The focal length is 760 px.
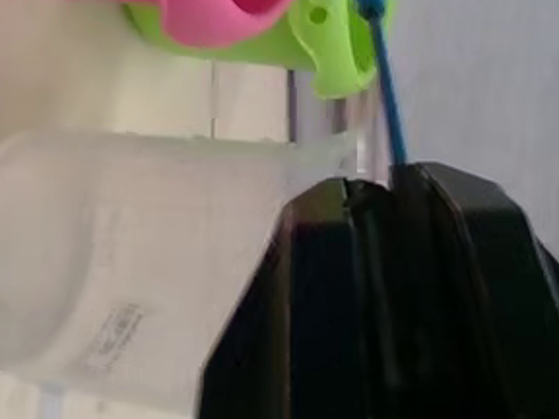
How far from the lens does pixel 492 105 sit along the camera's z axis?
2.476 feet

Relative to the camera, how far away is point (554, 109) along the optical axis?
2.415ft

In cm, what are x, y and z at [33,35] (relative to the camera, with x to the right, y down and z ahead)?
(-8.2, -5.8, 25.8)

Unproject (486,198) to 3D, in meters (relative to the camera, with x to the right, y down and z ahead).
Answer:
(0.020, -0.001, 0.074)

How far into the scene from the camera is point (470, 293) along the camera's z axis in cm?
6.6

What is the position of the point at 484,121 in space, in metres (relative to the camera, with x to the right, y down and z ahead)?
(0.208, -0.090, 0.761)

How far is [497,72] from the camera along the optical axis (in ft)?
2.441

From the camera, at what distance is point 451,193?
75 mm

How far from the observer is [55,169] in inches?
9.35

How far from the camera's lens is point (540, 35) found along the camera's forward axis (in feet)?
2.370

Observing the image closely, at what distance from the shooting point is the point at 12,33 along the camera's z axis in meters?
0.248

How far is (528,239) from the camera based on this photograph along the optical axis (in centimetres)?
6.8
